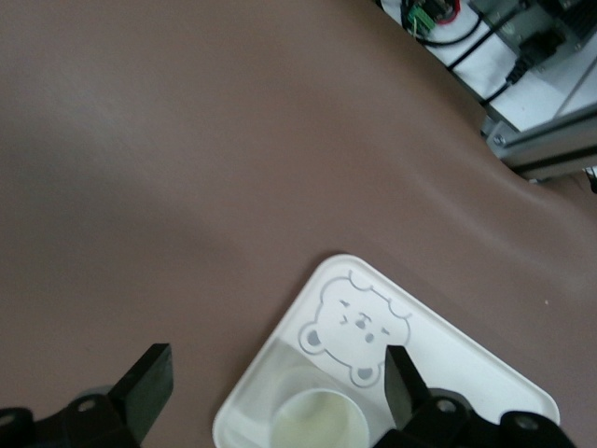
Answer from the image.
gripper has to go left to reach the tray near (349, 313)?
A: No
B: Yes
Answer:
A: No
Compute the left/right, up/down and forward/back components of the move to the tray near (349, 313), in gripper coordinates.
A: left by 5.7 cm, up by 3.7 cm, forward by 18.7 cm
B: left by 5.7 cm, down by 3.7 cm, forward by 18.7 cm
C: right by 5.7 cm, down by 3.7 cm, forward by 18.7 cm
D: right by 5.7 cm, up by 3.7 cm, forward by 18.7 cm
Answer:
C: right by 5.7 cm, down by 3.7 cm, forward by 18.7 cm
